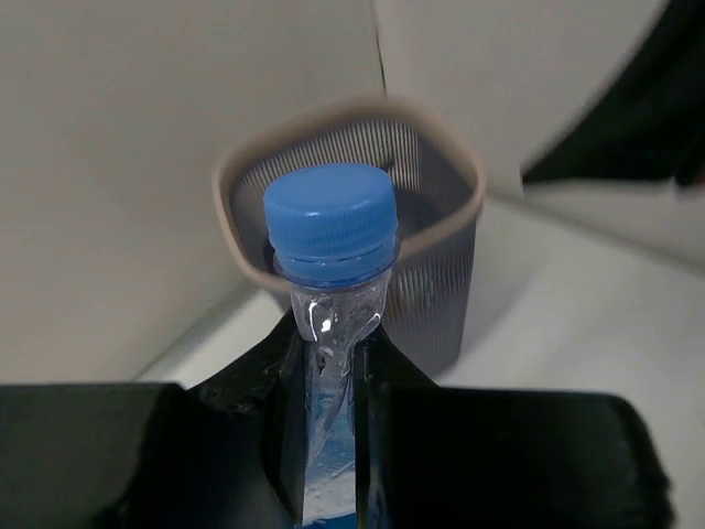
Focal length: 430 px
- Range to the point at x=379, y=354 in cm? Just the number.
= 9.8
- Measure the point at x=377, y=369 to the point at x=379, y=354, straight line. (in cm) Just the number.
= 0.9
- In three-dimensional space, how far apart are the point at x=619, y=46 and the point at x=554, y=51 in cm? Just the number.
= 8.1
